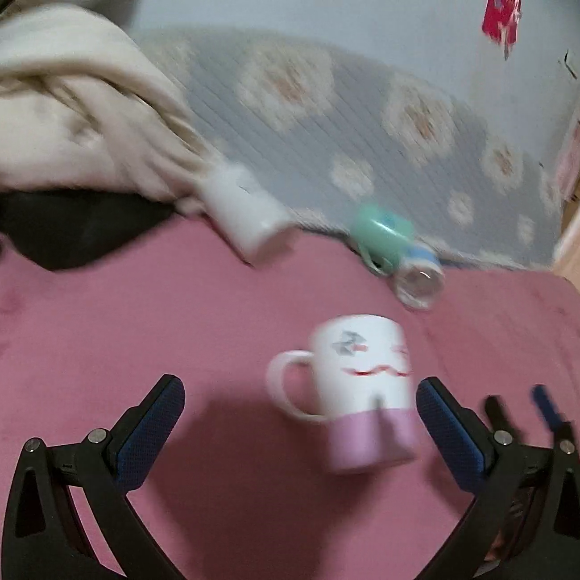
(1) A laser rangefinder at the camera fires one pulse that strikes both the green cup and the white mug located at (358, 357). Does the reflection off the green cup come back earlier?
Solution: no
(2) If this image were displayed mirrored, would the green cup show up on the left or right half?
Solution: left
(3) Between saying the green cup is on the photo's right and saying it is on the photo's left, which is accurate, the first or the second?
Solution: the first
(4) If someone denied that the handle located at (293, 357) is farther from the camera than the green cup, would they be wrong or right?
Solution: right
